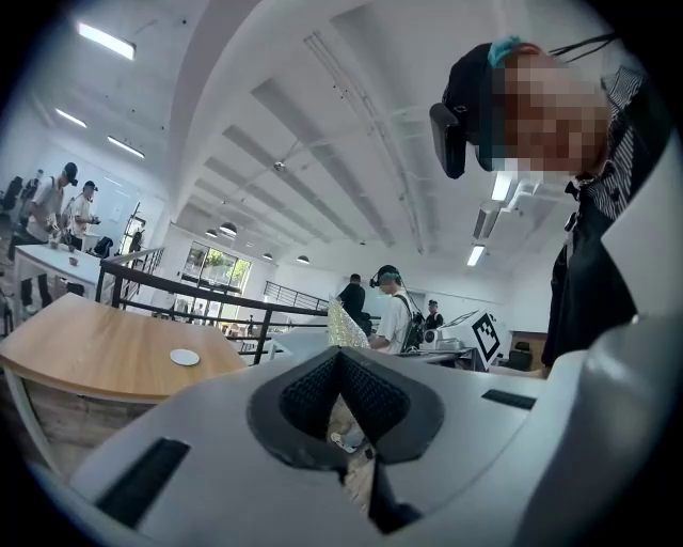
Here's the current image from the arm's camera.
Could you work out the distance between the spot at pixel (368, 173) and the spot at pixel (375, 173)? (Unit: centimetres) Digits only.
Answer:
12
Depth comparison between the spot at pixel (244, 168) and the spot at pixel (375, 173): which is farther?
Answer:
spot at pixel (244, 168)
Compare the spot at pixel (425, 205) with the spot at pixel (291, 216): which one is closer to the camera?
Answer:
spot at pixel (425, 205)
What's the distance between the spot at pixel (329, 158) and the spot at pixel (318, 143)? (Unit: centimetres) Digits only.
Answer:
38
